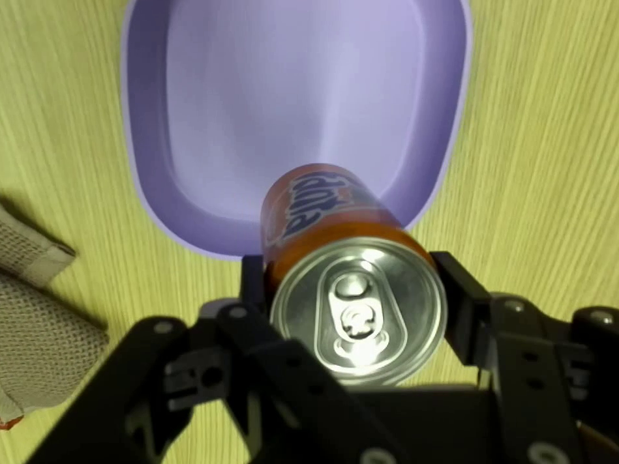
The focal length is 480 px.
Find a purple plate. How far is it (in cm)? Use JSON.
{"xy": [273, 85], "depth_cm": 27.8}
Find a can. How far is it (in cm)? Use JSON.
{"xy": [355, 287], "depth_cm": 15.1}
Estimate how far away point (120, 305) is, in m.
0.344
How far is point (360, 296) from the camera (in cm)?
14.9
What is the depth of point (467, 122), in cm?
29.4
